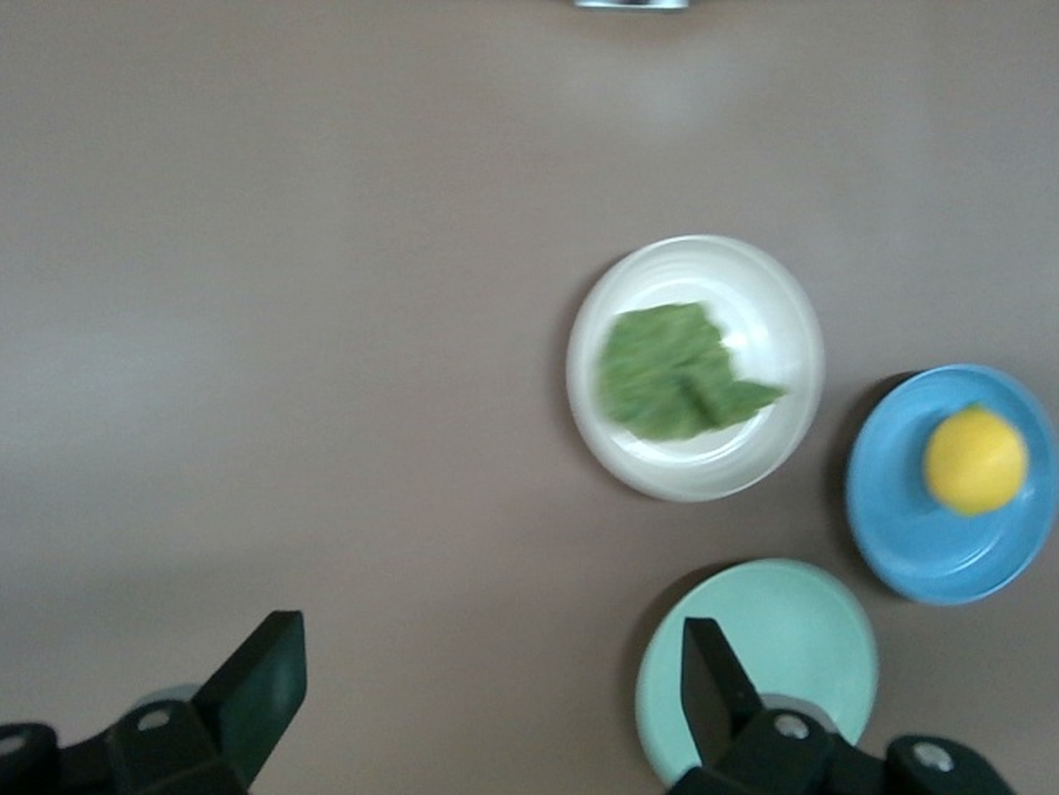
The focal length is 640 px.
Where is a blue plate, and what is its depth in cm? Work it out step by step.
Pixel: (939, 555)
Opposite edges: (951, 366), (951, 603)
Size in pixels = 603 - 366 = 237 px
Real size ≈ 19.2 cm
Distance from the camera = focal length * real size / size in pixels = 640 * 19.2 / 237 = 51.8 cm
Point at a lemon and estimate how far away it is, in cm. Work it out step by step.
Pixel: (977, 459)
Opposite edges: (938, 500), (1011, 426)
Size in pixels = sqrt((1011 - 938)^2 + (500 - 426)^2) = 104 px
Real size ≈ 7.7 cm
Distance from the camera = focal length * real size / size in pixels = 640 * 7.7 / 104 = 47.4 cm
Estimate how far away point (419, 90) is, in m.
0.468
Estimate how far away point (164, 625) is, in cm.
43.5
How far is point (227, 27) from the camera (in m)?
0.445
